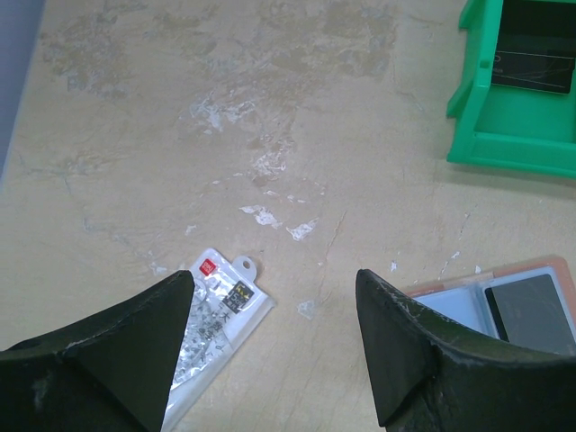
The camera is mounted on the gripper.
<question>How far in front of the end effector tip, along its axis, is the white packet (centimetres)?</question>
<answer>7.2cm</answer>
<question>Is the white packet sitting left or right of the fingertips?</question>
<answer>Left</answer>
